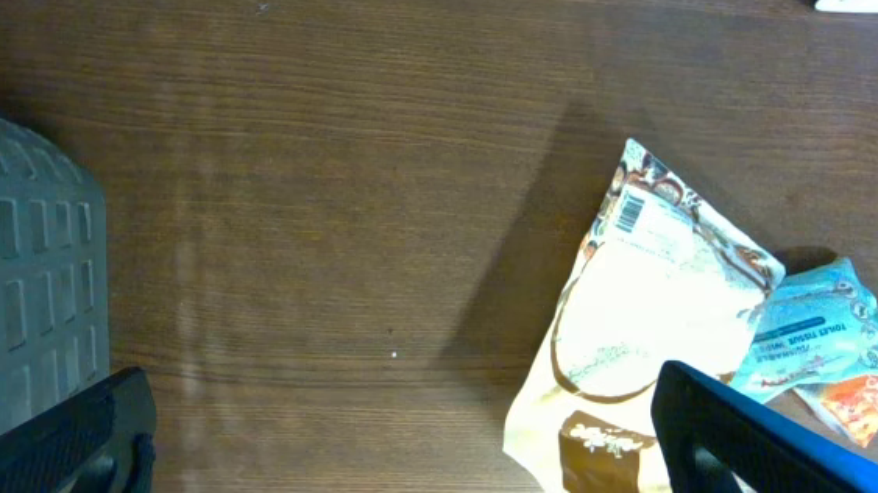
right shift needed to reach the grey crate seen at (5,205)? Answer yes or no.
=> No.
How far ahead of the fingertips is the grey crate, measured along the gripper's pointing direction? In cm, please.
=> Around 12.2cm.
